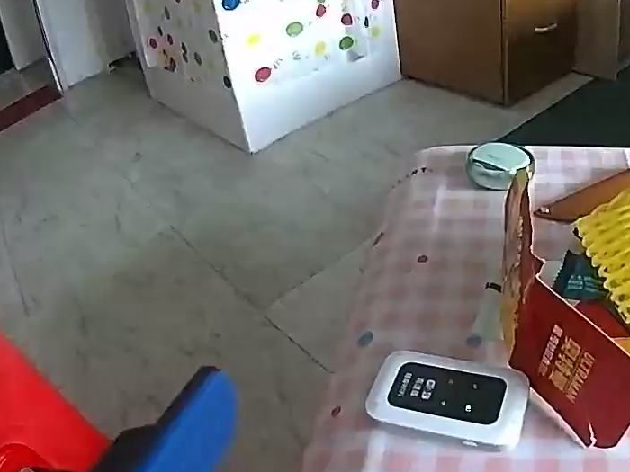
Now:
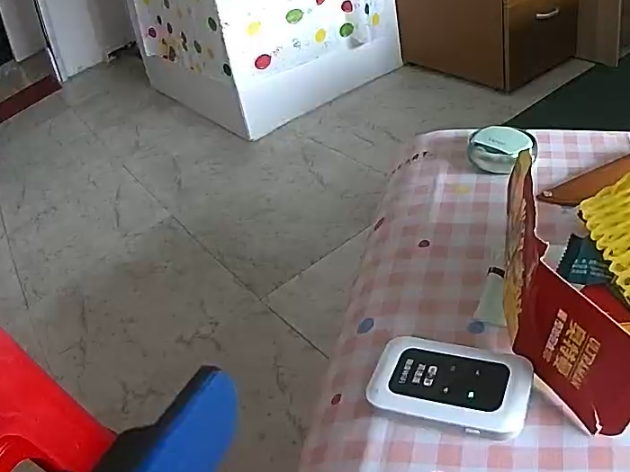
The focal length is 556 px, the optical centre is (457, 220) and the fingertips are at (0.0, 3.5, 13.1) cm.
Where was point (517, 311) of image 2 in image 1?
[514, 326]
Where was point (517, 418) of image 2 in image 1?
[514, 431]
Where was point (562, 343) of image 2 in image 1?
[558, 358]
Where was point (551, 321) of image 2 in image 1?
[546, 336]
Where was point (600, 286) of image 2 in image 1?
[595, 301]
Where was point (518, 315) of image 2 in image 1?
[515, 329]
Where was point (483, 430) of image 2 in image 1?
[480, 442]
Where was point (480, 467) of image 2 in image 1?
out of view
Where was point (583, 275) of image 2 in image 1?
[579, 291]
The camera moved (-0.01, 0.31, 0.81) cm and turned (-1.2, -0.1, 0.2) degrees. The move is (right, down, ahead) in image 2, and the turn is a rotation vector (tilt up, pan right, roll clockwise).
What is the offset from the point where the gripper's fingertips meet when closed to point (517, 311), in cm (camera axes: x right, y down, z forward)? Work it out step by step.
In image 1: (514, 326)
Lens distortion: small
Without the rotation = (514, 326) rotated by (1.2, 0.1, -0.2) degrees = (515, 314)
Parallax in y = 314 - 311 = 3 px, too small to triangulate
Depth by eye ≈ 34.0 cm
Right of the camera = (x - centre x) * depth / focal length = (517 - 457) * 34.0 / 556 = 3.7 cm
Down from the camera = (y - centre y) * depth / focal length = (311 - 220) * 34.0 / 556 = 5.6 cm
Offset = (right, down, depth) - fingertips = (3.7, 5.6, 34.0) - (0.0, 3.5, 13.1) = (3.7, 2.1, 20.9) cm
Between the fingers? no
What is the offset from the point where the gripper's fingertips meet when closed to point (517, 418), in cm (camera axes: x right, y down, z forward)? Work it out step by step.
In image 1: (514, 431)
Lens distortion: small
Without the rotation = (514, 431) rotated by (1.2, 0.1, -0.2) degrees = (515, 418)
Parallax in x = 515 - 517 = -2 px, too small to triangulate
Depth by eye ≈ 30.2 cm
Right of the camera ≈ 3.4 cm
Down from the camera ≈ 11.3 cm
Offset = (right, down, depth) - fingertips = (3.4, 11.3, 30.2) - (0.0, 3.5, 13.1) = (3.4, 7.8, 17.1) cm
Between the fingers? no
